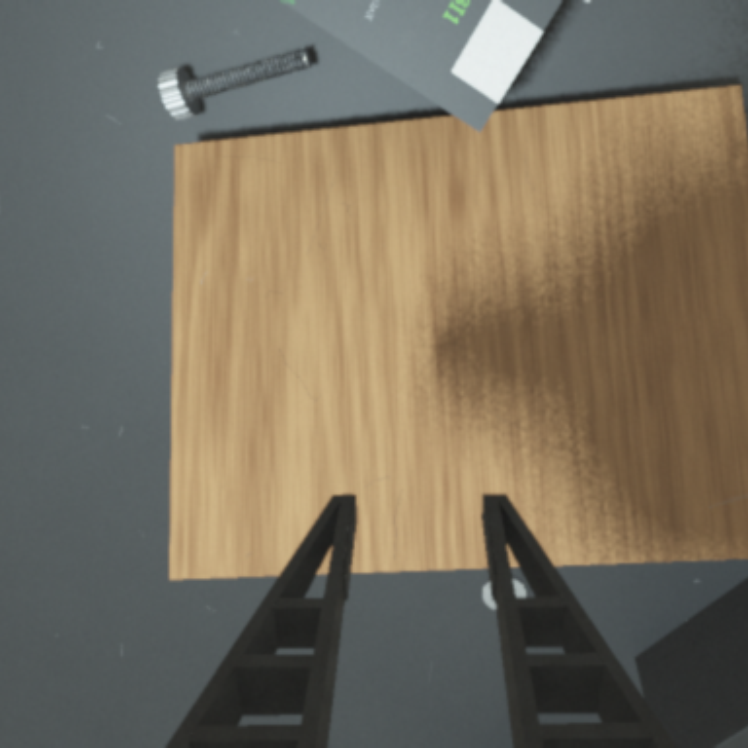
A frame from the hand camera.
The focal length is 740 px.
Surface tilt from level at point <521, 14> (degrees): 0 degrees
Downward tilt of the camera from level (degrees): 64 degrees
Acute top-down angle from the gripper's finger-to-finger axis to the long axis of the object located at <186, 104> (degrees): 14 degrees
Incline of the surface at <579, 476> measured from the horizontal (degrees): 34 degrees
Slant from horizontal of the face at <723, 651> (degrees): 90 degrees
